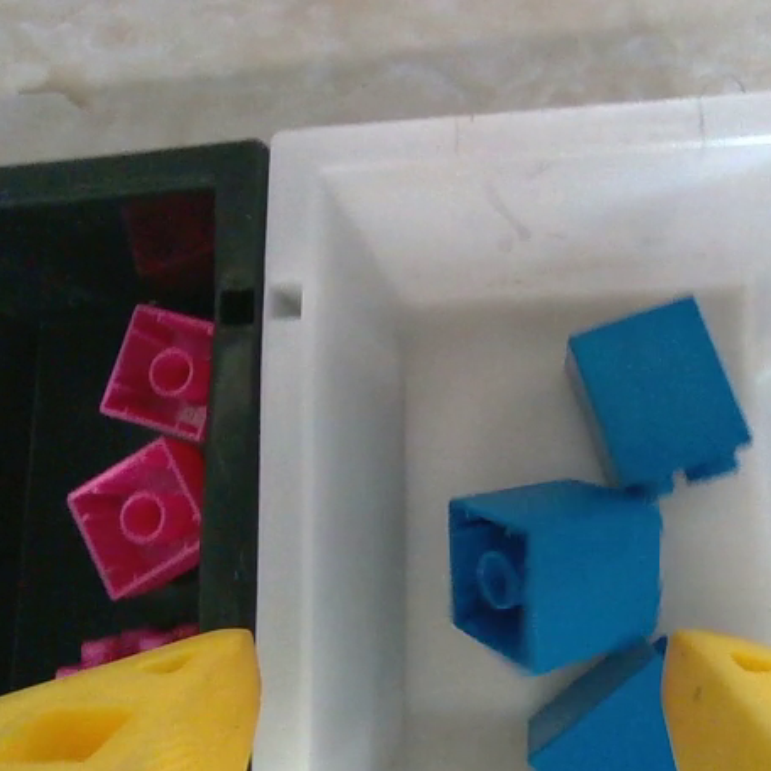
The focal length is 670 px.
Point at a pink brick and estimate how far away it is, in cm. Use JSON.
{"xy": [139, 511], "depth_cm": 18.0}
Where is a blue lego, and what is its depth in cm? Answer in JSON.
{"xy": [552, 558], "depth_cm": 15.2}
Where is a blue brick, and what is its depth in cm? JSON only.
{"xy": [601, 753], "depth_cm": 14.5}
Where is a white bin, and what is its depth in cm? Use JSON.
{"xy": [443, 249], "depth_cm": 15.9}
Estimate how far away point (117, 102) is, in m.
0.23
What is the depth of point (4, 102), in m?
0.23
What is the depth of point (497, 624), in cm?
15.9
